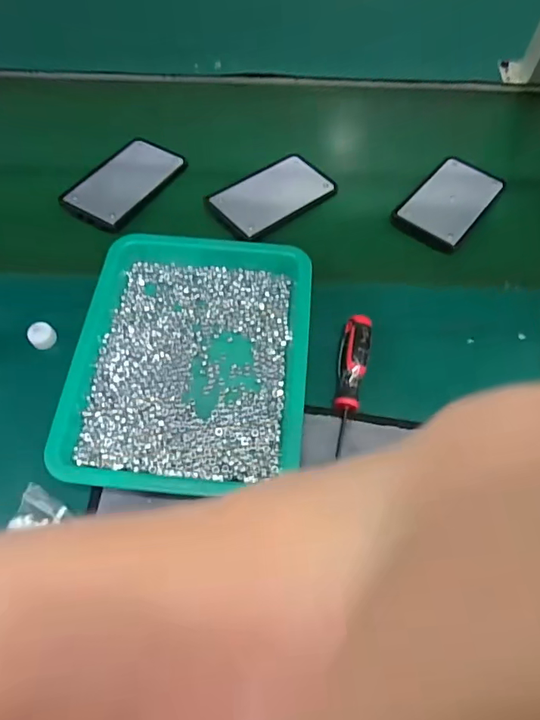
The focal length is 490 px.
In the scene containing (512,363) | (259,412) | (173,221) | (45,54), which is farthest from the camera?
(45,54)

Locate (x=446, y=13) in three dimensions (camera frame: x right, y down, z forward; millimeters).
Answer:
(250, -491, 695)

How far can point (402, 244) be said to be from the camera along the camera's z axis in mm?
474

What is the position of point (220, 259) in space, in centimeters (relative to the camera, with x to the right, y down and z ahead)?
(-4.5, -9.1, 44.2)

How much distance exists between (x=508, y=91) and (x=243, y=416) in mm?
506

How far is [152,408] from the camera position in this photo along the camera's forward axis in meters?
0.372

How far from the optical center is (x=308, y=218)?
0.487 m

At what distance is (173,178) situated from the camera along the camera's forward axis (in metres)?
0.509

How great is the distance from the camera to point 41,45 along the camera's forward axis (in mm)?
1129

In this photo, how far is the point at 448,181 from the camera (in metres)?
0.499

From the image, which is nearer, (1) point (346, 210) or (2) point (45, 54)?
(1) point (346, 210)

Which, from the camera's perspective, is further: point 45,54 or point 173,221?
point 45,54

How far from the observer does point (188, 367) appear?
0.392 meters

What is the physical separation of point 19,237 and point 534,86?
698 millimetres

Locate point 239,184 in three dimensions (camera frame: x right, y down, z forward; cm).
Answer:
(-3.1, -17.7, 49.7)

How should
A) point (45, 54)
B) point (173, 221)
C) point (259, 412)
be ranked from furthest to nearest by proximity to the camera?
point (45, 54) > point (173, 221) > point (259, 412)

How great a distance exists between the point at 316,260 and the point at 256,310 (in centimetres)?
10.0

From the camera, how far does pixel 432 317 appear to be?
0.455 m

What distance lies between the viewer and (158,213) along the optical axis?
1.570 feet

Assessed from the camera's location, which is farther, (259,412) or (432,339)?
(432,339)

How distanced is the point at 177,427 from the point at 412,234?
28.8 centimetres

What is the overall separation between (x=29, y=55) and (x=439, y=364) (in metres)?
1.194

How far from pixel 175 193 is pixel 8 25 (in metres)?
0.924
